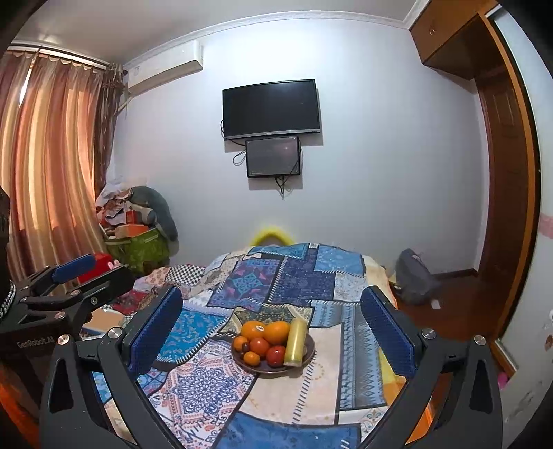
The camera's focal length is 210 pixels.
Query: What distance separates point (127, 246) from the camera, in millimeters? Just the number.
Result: 1405
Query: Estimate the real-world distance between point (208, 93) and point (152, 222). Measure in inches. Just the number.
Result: 47.2
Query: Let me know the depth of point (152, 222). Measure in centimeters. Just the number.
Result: 163.8
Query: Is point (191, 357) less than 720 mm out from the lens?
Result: yes
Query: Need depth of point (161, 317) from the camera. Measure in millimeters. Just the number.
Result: 91
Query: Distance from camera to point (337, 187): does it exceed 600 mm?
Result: yes
